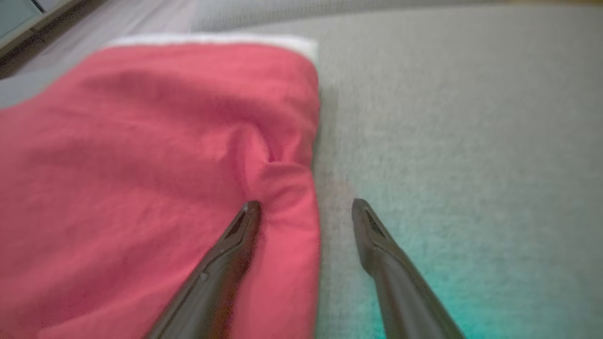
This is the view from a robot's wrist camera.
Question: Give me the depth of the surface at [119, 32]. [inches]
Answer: 55.3 inches

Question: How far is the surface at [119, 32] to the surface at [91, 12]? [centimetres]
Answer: 90.2 centimetres

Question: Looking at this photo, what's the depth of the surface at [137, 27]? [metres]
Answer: 1.389 metres

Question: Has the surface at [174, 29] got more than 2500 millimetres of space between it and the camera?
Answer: No

